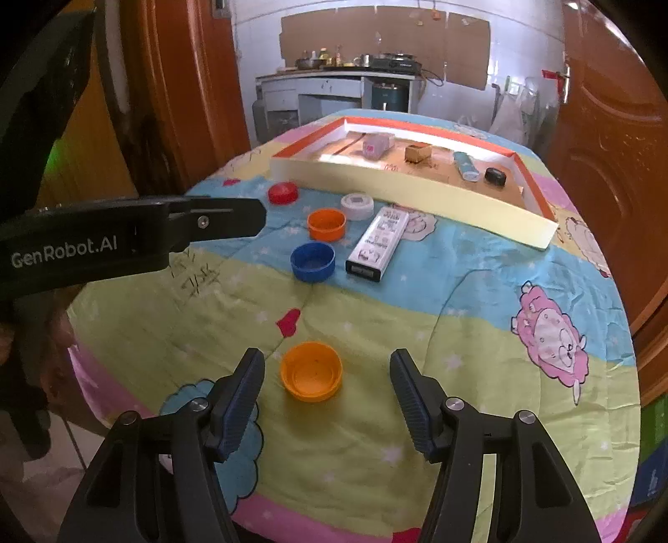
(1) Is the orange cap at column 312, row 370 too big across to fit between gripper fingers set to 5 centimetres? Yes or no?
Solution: no
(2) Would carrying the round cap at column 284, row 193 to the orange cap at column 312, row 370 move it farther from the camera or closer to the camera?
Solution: closer
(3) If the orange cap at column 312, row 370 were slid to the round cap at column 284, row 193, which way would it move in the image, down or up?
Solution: up
